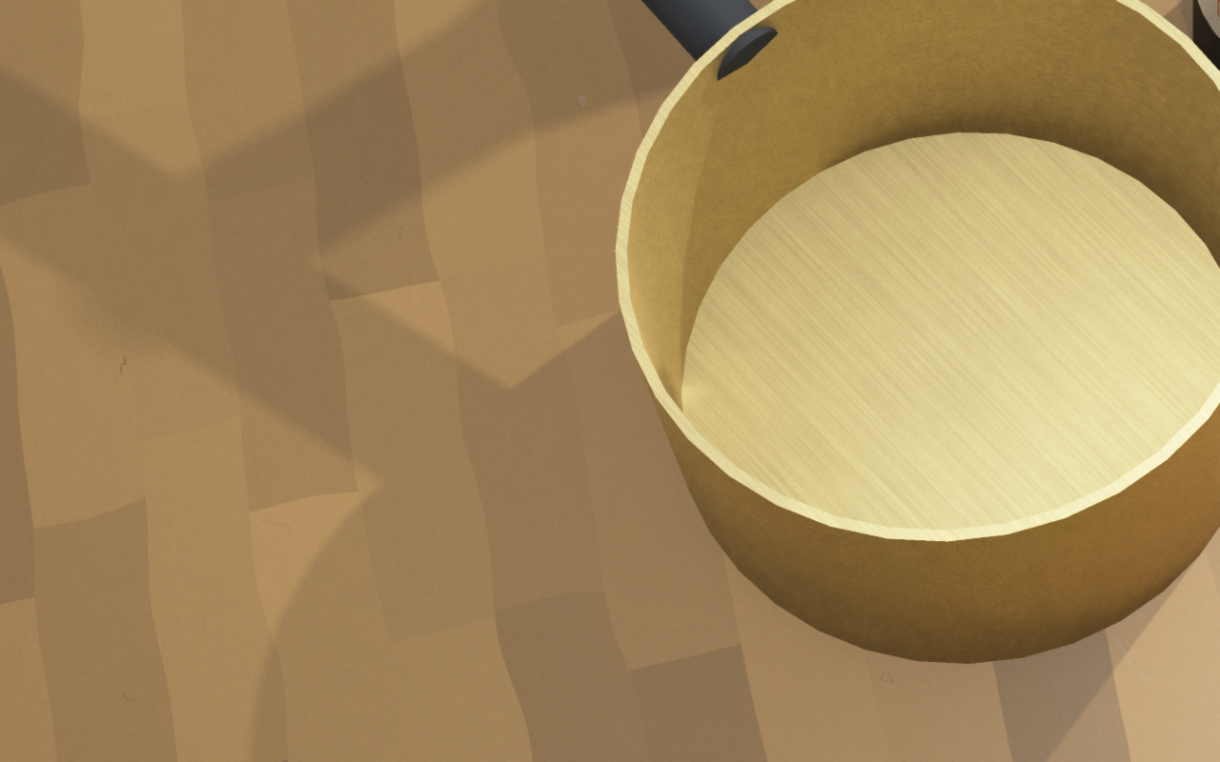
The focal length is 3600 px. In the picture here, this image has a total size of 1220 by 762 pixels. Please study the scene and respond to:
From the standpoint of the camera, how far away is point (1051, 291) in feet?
3.336

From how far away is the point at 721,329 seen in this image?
40.44 inches

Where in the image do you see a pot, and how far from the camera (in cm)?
(936, 310), 102.0 cm

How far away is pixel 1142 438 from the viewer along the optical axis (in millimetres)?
994

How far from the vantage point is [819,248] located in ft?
3.390

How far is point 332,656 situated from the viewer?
1007mm

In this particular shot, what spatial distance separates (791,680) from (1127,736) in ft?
0.302

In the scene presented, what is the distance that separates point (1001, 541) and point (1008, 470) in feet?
0.339

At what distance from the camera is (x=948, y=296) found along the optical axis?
1.021 meters

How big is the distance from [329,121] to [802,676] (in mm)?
230

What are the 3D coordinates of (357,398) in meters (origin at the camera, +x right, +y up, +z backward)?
(-0.073, -0.005, -1.040)

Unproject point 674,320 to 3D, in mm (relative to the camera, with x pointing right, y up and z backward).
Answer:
(18, 17, -1007)

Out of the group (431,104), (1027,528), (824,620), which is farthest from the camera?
(431,104)

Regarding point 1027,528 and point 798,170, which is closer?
point 1027,528

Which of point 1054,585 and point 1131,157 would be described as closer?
point 1054,585

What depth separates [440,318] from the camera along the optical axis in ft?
3.433

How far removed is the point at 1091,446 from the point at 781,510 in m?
0.128

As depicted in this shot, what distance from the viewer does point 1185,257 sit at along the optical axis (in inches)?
39.97
